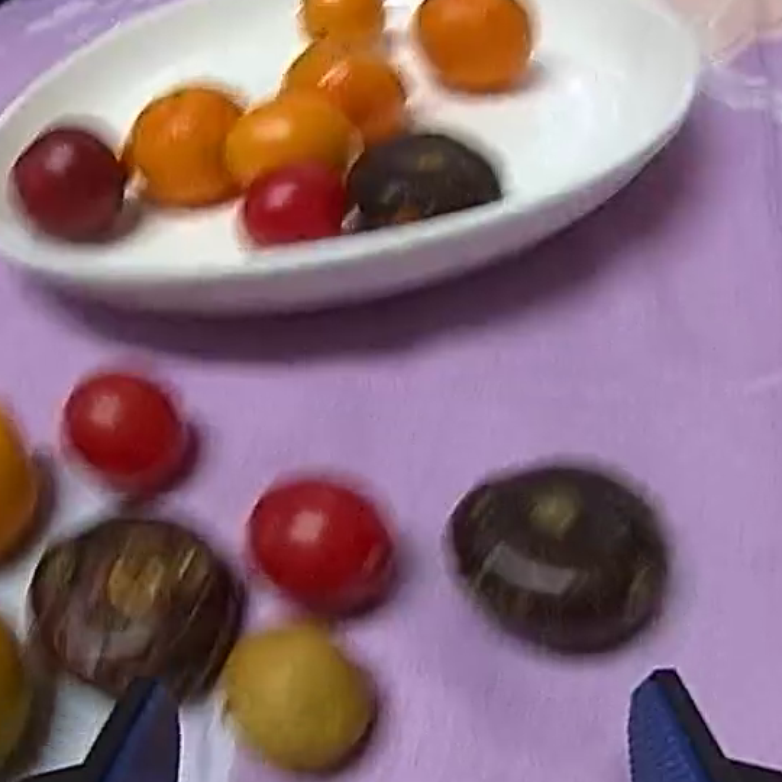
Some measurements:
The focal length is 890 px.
Operator: If this photo were rotated 90 degrees counterclockwise, would the white oval ceramic plate seen at [603, 102] end up nearer the bottom or top?
Robot: Top
Operator: If the image were rotated by two quarter turns, would the white oval ceramic plate seen at [603, 102] sit on the left or right?
Robot: Left
